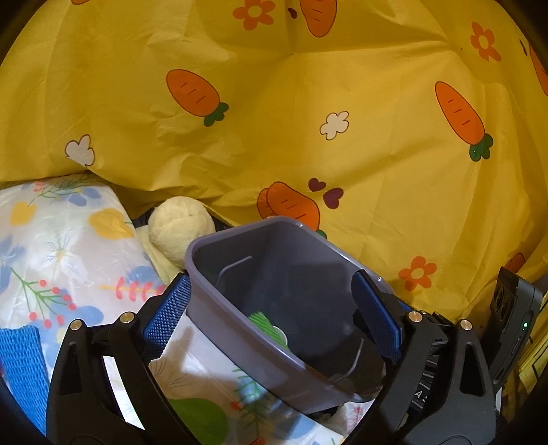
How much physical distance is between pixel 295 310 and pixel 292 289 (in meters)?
0.04

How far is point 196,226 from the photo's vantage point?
359 millimetres

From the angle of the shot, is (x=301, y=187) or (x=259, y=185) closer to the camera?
(x=301, y=187)

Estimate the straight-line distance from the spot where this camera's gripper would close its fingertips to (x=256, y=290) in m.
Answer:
0.28

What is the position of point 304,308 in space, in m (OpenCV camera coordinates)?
(0.063, 0.169, 0.360)

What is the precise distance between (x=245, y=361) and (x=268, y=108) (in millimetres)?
484

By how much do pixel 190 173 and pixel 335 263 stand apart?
37.3 cm

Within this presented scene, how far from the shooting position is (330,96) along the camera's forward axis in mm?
369

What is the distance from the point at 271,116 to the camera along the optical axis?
449 millimetres

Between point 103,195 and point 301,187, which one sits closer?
point 103,195

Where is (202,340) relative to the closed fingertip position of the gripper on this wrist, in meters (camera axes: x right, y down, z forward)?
(-0.071, 0.093, 0.052)

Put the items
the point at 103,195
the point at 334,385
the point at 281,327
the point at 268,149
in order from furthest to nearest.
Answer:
1. the point at 268,149
2. the point at 281,327
3. the point at 103,195
4. the point at 334,385

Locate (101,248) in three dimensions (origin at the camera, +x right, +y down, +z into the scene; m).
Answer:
(-0.220, 0.039, 0.202)

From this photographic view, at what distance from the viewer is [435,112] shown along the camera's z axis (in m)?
0.26

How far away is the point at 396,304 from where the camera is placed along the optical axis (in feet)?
0.24

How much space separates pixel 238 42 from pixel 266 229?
0.38 m

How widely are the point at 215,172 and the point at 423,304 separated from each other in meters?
0.59

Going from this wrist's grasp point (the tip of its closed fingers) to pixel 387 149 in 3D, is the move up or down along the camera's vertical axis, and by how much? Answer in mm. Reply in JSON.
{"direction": "up", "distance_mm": 164}

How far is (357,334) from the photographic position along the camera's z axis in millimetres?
273

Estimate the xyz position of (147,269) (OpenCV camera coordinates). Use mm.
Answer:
(-154, 64, 222)

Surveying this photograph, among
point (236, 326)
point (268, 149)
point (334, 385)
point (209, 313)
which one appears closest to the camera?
point (334, 385)

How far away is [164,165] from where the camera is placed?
0.41 m

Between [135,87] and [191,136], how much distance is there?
0.18 m

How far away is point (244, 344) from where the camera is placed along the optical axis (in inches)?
6.10

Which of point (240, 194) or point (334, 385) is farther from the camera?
point (240, 194)

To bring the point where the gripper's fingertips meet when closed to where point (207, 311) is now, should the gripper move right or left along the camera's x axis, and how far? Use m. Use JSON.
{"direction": "left", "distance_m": 0.060}

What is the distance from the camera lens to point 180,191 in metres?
0.45
